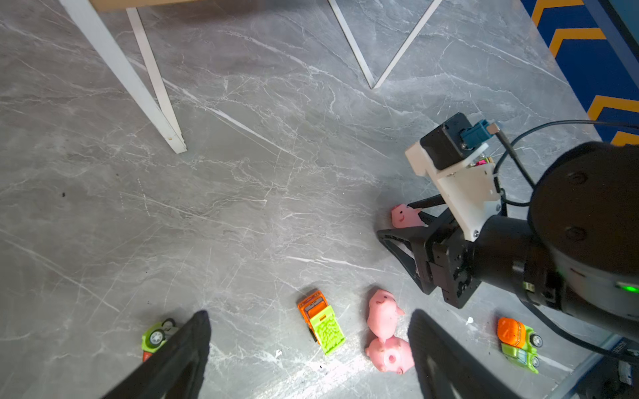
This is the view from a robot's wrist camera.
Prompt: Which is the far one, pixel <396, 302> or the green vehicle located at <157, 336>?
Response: pixel <396, 302>

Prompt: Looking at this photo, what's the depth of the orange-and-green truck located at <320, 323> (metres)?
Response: 0.221 metres

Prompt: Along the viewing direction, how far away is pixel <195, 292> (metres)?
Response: 0.230 metres

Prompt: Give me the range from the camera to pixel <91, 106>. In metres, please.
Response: 0.248 metres

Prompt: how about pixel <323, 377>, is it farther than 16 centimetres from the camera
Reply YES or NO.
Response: YES

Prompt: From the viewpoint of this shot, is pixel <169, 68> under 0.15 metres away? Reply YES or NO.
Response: NO

